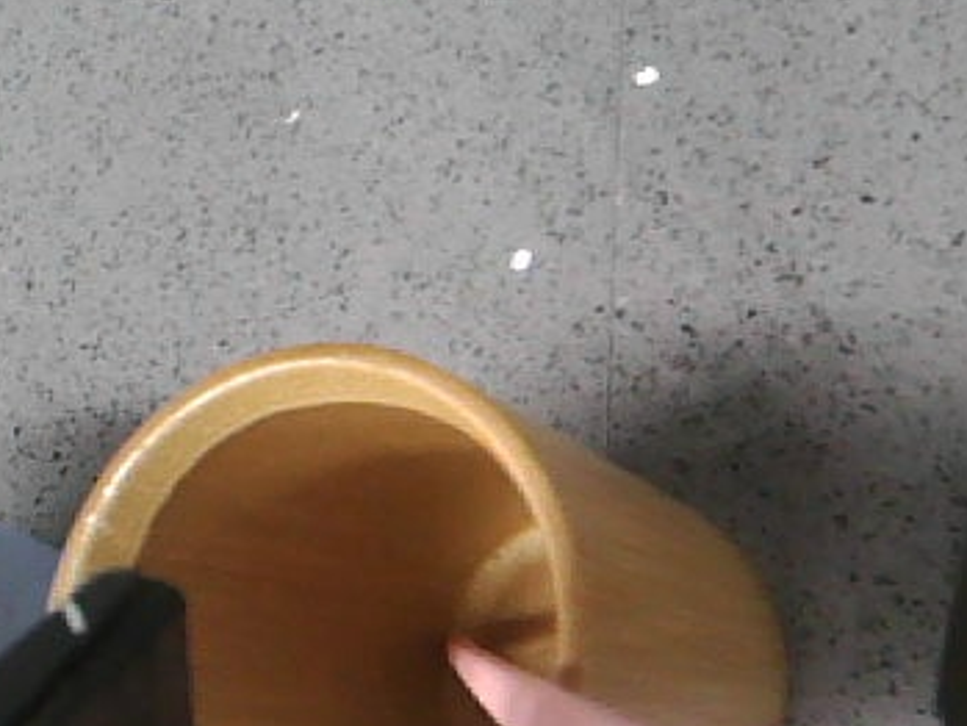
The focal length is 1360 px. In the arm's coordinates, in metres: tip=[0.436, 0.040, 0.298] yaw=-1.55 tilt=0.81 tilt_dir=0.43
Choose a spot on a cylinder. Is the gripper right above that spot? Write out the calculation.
Cylinder: pixel (652, 597)
Where the gripper would land: (599, 666)
Offset right in the picture ≈ -0.020 m (as if seen from straight overhead; perspective puts the point's pixel right of the landing spot)
Offset up in the picture ≈ 0.016 m
Picture right, in the arm's axes = (cos(yaw), sin(yaw)) = (cos(-1.55), sin(-1.55)) = (0.021, -1.000)
Picture up, in the arm's axes = (-sin(yaw), cos(yaw)) = (1.000, 0.021)
Move = offset right × picture right + offset up × picture up = -0.020 × (0.021, -1.000) + 0.016 × (1.000, 0.021) = (0.016, 0.020) m
New position = tip + move = (0.436, 0.040) + (0.016, 0.020) = (0.452, 0.060) m
Length of the move = √(0.016² + 0.020²) = 0.026 m
Lined up (within 0.02 m)? 0.026 ≥ 0.02, so no
